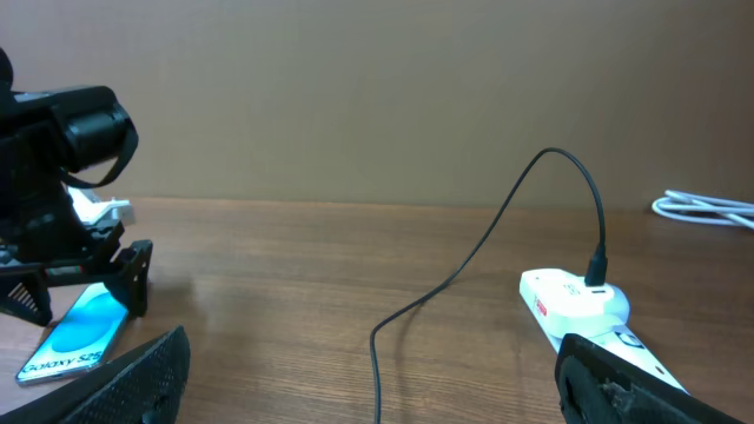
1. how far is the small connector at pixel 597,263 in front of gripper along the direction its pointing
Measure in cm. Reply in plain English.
Moving straight along its axis, the tool tip reaches the level of the small connector at pixel 597,263 after 21.4 centimetres.
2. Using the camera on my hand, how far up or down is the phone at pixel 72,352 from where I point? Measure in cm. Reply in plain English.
In the tool frame, the up-or-down offset from the tool line to the phone at pixel 72,352 is 19.1 centimetres down.
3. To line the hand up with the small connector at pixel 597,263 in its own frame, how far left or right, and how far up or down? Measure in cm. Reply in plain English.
The sideways and vertical offset from the gripper's axis to the small connector at pixel 597,263 is 19.6 centimetres to the right and 10.9 centimetres down.
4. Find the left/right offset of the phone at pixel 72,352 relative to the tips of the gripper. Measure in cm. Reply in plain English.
The left/right gap between the gripper fingers and the phone at pixel 72,352 measures 27.6 centimetres to the left.
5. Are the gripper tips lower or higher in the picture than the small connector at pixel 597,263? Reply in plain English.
In the picture, the gripper tips appear lower than the small connector at pixel 597,263.
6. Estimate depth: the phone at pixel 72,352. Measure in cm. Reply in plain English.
Looking through the camera, the phone at pixel 72,352 is about 34.6 centimetres away.
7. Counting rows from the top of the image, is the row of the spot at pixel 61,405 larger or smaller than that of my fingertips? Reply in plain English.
The row number is larger for the spot at pixel 61,405.
